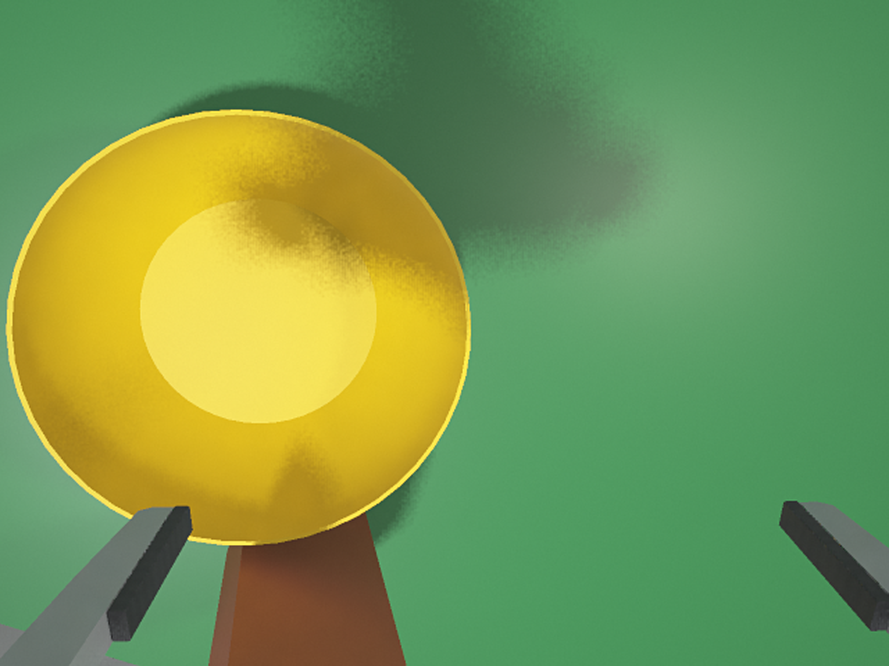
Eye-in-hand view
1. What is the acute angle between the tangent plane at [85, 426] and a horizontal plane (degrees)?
71°.
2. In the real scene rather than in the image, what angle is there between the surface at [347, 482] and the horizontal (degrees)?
71°.
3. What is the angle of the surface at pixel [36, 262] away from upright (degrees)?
10°.
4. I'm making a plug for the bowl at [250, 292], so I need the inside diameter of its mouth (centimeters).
12.8 centimetres.
